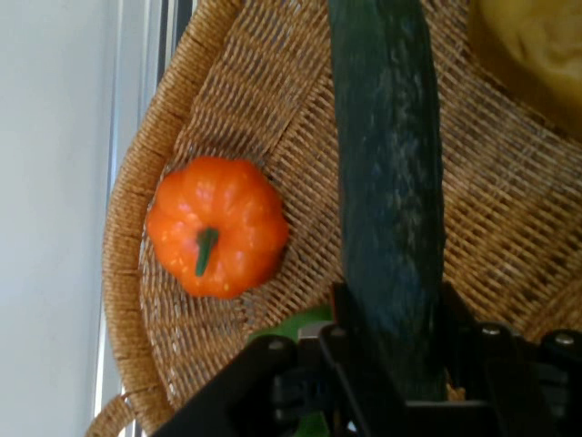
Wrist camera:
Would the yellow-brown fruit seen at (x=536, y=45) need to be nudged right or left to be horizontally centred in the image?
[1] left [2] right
[1]
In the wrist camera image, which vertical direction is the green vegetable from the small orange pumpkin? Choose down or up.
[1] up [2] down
[2]
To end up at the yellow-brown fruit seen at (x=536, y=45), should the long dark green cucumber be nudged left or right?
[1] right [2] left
[1]
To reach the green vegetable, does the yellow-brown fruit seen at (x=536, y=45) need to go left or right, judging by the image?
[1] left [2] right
[1]
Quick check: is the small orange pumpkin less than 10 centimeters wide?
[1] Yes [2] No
[1]
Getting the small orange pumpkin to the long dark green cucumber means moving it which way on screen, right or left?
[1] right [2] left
[1]
